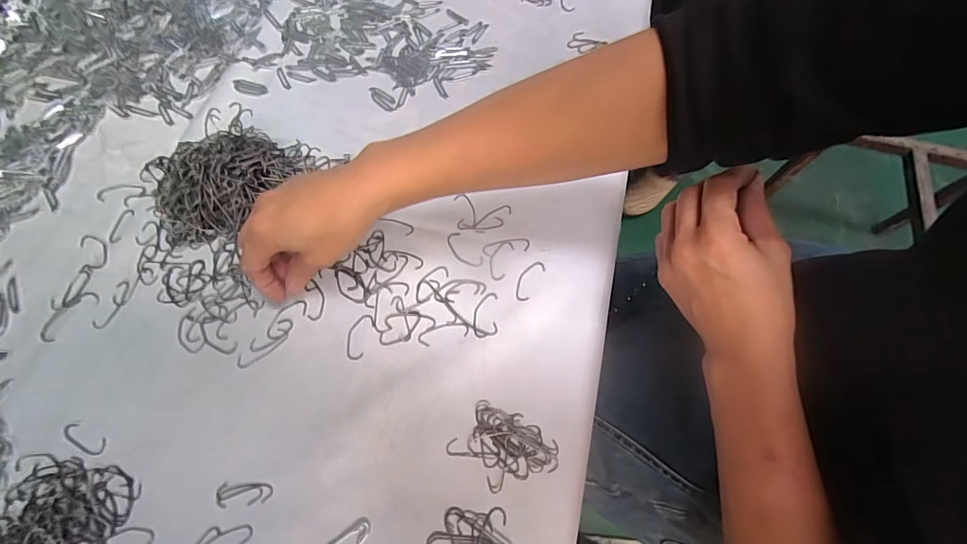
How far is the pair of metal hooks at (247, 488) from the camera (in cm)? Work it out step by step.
Opposite edges: (215, 495), (273, 493)
Physical size ≈ 4.0 cm
Apparent size = sqrt((273 - 215)^2 + (495 - 493)^2) = 58 px
Focal length ≈ 430 px
Depth = focal length * physical size / apparent size = 430 * 4.0 / 58 = 29.7 cm
